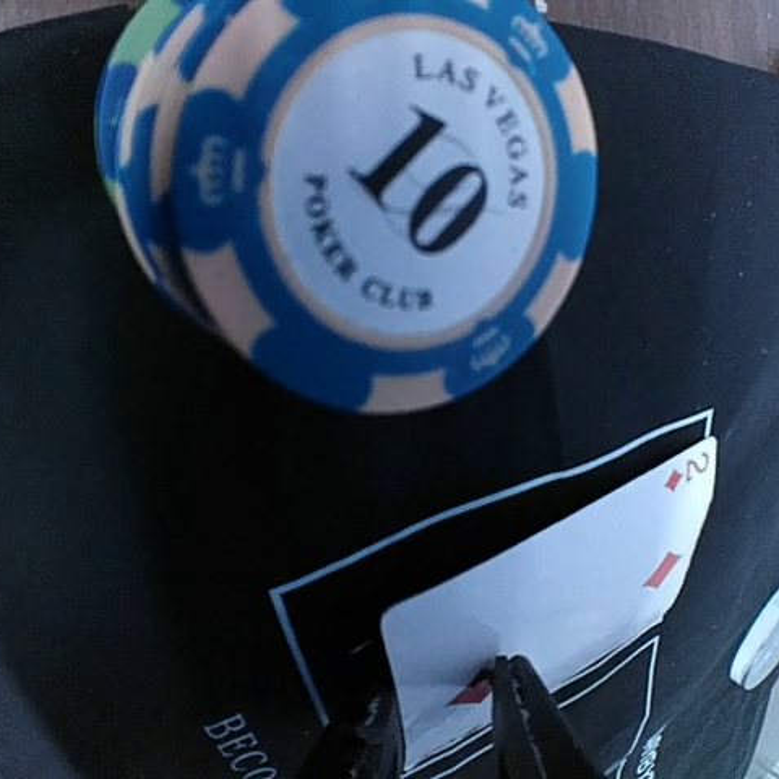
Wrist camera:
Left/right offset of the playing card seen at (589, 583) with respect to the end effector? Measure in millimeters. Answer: 30 to the right
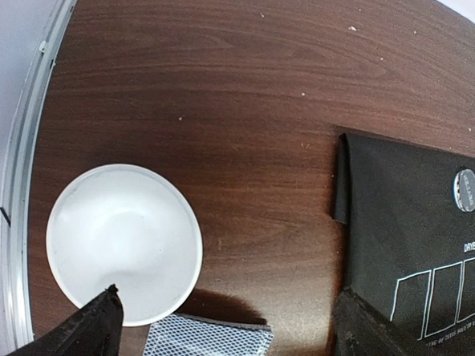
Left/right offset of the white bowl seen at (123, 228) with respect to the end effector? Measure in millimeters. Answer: 90 to the left
